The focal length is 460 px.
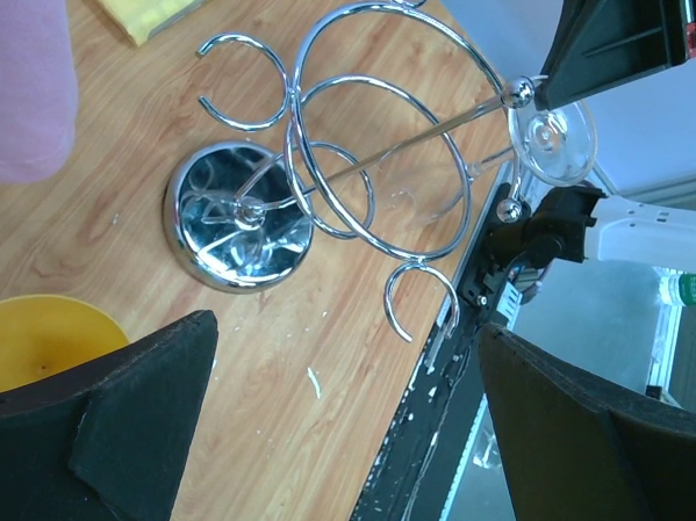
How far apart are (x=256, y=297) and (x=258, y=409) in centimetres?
10.7

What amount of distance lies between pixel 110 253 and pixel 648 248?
0.52m

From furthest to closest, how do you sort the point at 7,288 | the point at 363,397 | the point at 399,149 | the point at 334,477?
1. the point at 363,397
2. the point at 334,477
3. the point at 7,288
4. the point at 399,149

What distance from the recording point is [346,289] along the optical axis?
1.650ft

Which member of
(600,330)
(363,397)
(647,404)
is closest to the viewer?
(647,404)

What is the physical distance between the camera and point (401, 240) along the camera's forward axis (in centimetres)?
55.5

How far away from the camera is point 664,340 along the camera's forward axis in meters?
0.90

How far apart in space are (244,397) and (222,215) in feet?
0.56

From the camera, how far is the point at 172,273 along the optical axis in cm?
40.3

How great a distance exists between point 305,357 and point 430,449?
203 millimetres

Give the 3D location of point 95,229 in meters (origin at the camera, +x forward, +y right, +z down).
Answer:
(0.374, -0.210, -0.026)

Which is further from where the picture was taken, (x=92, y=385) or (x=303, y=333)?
(x=303, y=333)

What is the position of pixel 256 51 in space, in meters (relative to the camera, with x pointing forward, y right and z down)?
(0.478, -0.097, -0.220)

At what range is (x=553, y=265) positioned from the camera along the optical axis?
724 mm

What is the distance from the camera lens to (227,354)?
0.42 m

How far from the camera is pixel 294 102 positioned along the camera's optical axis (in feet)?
0.70

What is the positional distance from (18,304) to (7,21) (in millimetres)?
123

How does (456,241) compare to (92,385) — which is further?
(456,241)

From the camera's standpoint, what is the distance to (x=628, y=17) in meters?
0.27

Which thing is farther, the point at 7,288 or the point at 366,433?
the point at 366,433

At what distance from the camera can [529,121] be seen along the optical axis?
0.28 metres

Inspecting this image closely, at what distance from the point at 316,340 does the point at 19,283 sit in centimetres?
26.4

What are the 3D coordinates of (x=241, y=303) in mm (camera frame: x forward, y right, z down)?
(435, -103, 41)
